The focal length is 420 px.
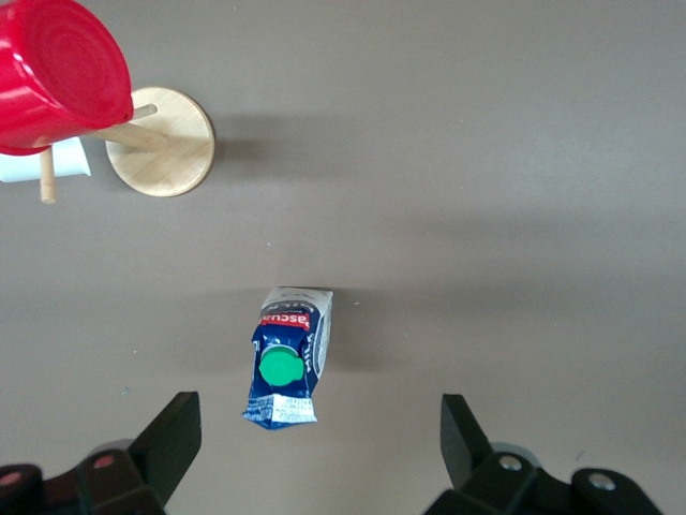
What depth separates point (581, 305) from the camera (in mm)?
535

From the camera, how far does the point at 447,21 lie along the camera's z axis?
475mm

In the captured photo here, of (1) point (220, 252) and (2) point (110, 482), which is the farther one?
(1) point (220, 252)

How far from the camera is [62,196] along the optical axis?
19.73 inches

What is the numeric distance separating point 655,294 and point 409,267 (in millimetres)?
324

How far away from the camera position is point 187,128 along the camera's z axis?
1.572ft

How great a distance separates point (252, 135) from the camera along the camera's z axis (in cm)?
49.3

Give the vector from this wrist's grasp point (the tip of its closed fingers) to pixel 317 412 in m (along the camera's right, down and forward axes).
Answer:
(-0.028, 0.139, 0.391)

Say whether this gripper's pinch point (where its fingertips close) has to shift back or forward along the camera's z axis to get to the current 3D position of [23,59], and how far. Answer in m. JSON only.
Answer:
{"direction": "forward", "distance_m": 0.024}

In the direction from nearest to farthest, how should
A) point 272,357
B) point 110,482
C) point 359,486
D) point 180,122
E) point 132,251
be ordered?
point 110,482
point 272,357
point 180,122
point 132,251
point 359,486

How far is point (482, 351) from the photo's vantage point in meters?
0.543

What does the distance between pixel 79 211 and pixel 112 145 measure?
0.309 ft

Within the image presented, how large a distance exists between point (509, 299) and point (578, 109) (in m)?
0.244

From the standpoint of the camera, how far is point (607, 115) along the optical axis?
49.6cm

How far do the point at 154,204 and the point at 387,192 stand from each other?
0.932 feet

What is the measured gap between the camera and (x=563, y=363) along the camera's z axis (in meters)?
0.548

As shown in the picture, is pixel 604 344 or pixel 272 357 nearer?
pixel 272 357

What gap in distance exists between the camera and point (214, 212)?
1.665ft

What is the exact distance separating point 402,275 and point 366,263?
0.049 m

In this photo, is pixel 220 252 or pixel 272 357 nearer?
pixel 272 357

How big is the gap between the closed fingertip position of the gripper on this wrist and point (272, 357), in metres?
0.180

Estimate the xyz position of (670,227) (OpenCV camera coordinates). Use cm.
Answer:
(40.9, -4.3, 52.0)

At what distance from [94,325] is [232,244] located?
0.687ft

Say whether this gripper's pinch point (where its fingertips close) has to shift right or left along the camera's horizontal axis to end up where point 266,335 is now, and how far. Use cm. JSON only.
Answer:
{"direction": "left", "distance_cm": 5.6}

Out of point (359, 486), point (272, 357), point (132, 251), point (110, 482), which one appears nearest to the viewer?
point (110, 482)

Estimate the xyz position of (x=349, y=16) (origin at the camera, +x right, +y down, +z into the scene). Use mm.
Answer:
(4, -281, 472)

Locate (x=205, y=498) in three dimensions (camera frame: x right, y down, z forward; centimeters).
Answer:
(-19.7, 32.9, 57.4)
